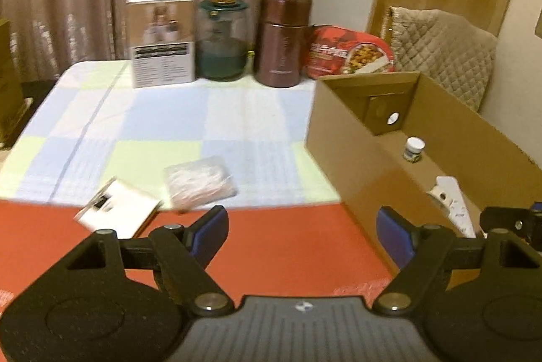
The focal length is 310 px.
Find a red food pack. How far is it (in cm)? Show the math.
Pixel: (349, 51)
Endpoints: (309, 53), (388, 45)
Span in pixels = sqrt((388 - 309)**2 + (53 - 45)**2) = 79 px
Actual span ~ 17.9 cm
Distance = focal length * actual span / span in pixels = 310 * 17.9 / 79 = 70.2 cm
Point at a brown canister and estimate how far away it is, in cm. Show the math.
Pixel: (284, 36)
Endpoints: (257, 36), (308, 41)
Span in pixels = sqrt((308 - 257)**2 + (41 - 36)**2) = 51 px
Actual span ~ 10.7 cm
Distance = focal length * actual span / span in pixels = 310 * 10.7 / 51 = 65.0 cm
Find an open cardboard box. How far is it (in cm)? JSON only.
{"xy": [346, 137], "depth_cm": 39.3}
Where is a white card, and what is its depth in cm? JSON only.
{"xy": [116, 211], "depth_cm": 34.5}
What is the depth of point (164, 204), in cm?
37.4
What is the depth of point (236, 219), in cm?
38.0
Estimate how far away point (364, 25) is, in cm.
79.3
